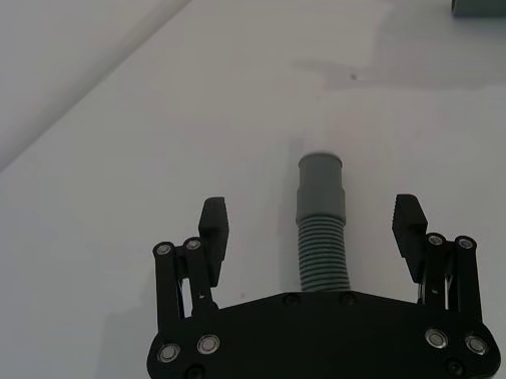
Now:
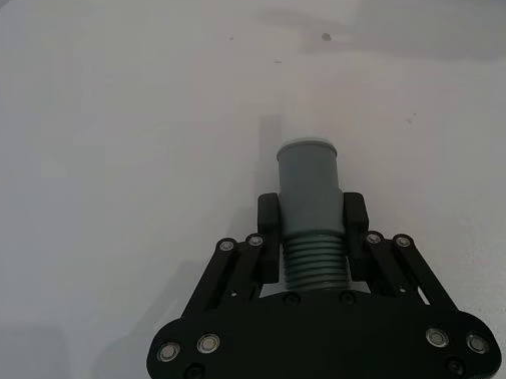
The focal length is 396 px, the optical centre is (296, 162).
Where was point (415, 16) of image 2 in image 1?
[419, 57]
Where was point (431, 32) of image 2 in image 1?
[432, 69]
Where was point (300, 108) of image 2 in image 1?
[330, 131]
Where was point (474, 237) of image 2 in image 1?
[467, 220]
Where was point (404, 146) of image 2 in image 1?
[411, 155]
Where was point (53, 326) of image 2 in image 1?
hidden
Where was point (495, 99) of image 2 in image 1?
[484, 118]
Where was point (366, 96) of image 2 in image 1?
[381, 120]
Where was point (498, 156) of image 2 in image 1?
[486, 160]
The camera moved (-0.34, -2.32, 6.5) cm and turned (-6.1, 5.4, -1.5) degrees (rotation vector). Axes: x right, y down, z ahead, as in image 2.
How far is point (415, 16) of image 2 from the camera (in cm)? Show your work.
Match in image 1: (419, 57)
Lens distortion: small
Corrected for the turn = (419, 57) rotated by (6.1, -5.4, 1.5) degrees = (386, 17)
Shift in x = 386 - 415 = -29 px
Pixels from centre = 386 - 296 = 90 px
Depth = (focal length * move right - pixels from centre * move ahead) / shift = (396 * (-0.34) - 90 * 6.5) / (-29) = (-134.64 - 585) / (-29) = -719.64 / (-29) = 24.8 cm
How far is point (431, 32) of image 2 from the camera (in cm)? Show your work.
Match in image 1: (432, 69)
Lens distortion: small
Corrected for the turn = (432, 69) rotated by (6.1, -5.4, 1.5) degrees = (398, 30)
Shift in x = 398 - 431 = -33 px
Pixels from centre = 398 - 296 = 102 px
Depth = (focal length * move right - pixels from centre * move ahead) / shift = (396 * (-0.34) - 102 * 6.5) / (-33) = (-134.64 - 663) / (-33) = -797.64 / (-33) = 24.2 cm
